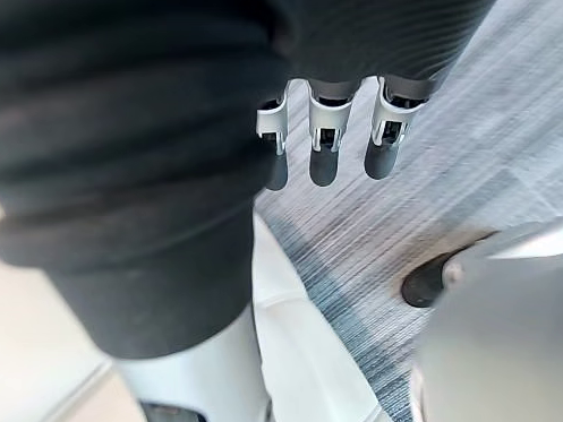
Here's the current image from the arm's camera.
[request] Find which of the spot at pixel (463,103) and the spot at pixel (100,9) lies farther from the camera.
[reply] The spot at pixel (463,103)
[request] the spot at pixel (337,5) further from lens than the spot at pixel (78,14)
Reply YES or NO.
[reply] YES
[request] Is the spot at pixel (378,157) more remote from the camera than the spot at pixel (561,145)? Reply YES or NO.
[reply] NO
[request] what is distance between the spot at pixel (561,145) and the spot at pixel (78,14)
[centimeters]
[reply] About 59.5 cm
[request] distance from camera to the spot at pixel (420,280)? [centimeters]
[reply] About 50.6 cm
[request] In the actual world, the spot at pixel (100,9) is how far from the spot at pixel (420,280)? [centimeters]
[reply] About 53.6 cm
